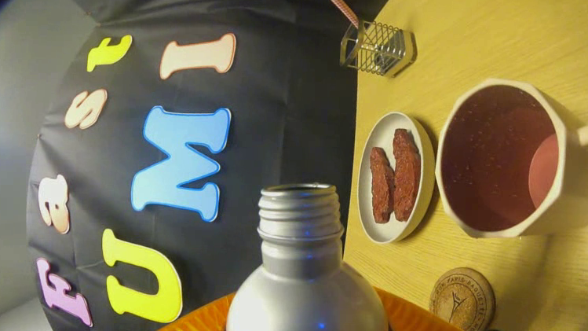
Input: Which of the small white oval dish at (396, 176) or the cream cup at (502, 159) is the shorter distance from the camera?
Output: The cream cup.
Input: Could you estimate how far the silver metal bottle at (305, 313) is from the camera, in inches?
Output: 2.8 inches.
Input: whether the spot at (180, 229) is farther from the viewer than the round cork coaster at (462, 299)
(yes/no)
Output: Yes.
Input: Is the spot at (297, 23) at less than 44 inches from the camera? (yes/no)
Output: Yes.
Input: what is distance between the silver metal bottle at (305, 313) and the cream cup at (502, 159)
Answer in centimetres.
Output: 14.0 centimetres.
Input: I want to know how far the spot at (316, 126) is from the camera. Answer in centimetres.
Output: 68.1 centimetres.
